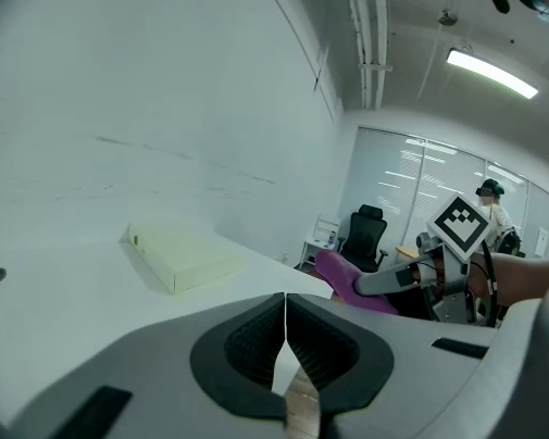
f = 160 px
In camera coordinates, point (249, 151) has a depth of 87 cm.
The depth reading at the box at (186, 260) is 37 cm.
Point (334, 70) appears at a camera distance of 158 cm.
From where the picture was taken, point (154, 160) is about 48 cm away.
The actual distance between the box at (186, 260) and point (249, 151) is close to 69 cm.
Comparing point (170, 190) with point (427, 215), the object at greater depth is point (427, 215).
